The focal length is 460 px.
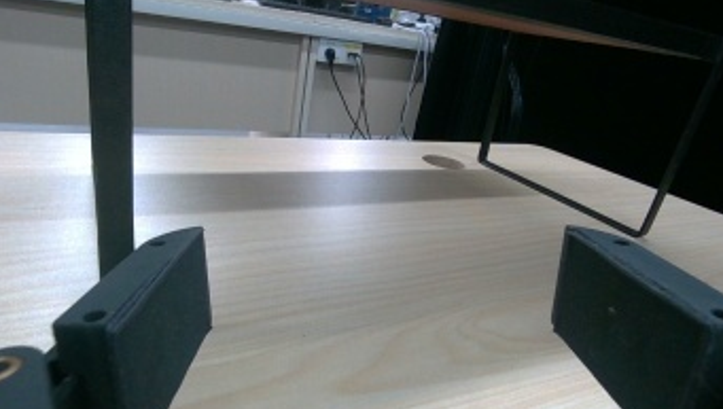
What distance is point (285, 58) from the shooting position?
155.1 cm

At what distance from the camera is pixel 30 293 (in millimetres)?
201

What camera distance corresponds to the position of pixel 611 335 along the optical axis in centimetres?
8.8

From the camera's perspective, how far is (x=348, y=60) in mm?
1679

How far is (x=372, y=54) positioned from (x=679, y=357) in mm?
1752

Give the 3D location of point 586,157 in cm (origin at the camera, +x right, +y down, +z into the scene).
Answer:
(57.4, -11.9, 120.1)

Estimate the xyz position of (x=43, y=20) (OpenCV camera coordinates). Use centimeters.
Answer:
(-82.4, -47.8, 116.3)

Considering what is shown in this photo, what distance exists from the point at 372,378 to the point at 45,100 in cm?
140.5

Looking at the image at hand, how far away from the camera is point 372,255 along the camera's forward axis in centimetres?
28.9

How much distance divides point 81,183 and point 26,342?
18.1cm

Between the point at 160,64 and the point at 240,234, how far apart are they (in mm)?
1265

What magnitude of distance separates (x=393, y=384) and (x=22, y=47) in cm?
140.9

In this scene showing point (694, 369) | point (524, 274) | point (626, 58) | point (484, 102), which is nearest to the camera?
point (694, 369)

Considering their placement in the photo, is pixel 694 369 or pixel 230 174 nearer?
pixel 694 369

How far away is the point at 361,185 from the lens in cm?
41.3

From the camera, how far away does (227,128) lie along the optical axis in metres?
1.535

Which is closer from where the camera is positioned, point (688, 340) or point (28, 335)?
point (688, 340)

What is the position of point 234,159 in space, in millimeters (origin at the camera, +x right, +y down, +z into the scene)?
(-119, -41, 428)

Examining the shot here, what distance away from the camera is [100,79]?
151 millimetres

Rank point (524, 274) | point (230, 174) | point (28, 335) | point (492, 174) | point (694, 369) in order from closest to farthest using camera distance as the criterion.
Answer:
point (694, 369)
point (28, 335)
point (524, 274)
point (230, 174)
point (492, 174)

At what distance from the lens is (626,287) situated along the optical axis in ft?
0.274

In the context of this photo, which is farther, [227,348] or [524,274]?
[524,274]

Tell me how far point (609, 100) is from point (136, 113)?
1.302 metres
